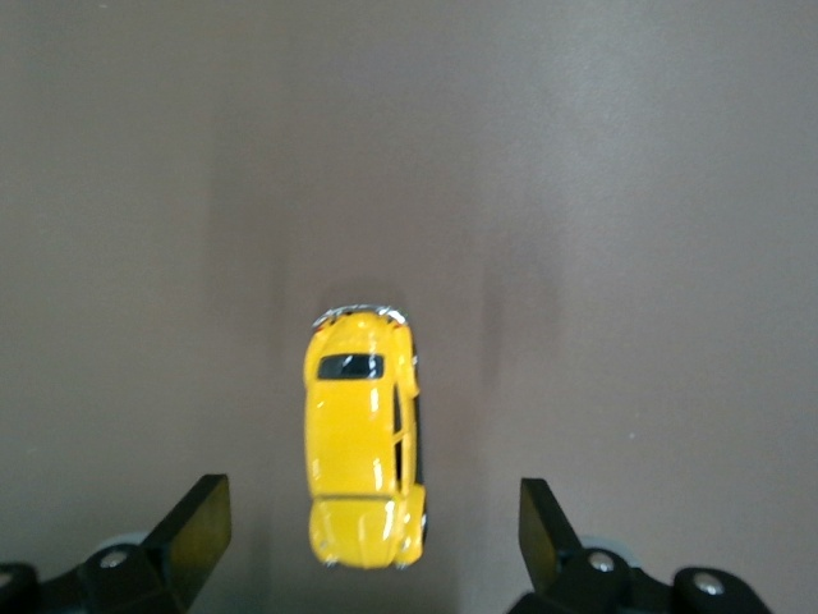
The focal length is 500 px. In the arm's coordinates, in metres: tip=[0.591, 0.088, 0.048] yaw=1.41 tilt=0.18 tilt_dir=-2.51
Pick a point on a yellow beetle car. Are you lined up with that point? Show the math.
Yellow beetle car: at (362, 431)
Spot straight below the gripper: (386, 476)
Gap right in the image ≈ -0.008 m
Gap up in the image ≈ 0.017 m
Image right, in the arm's axes = (cos(yaw), sin(yaw)) = (cos(1.41), sin(1.41)) = (0.160, 0.987)
Image up, in the arm's axes = (-sin(yaw), cos(yaw)) = (-0.987, 0.160)
Move = gap right * image right + gap up * image up = -0.008 * (0.160, 0.987) + 0.017 * (-0.987, 0.160) = (-0.018, -0.005) m
Goal = tip + move = (0.591, 0.088) + (-0.018, -0.005) = (0.573, 0.083) m
Distance to move = sqrt((-0.018)^2 + (-0.005)^2) = 0.019 m
Lined up (within 0.02 m)? 0.019 < 0.02, so yes
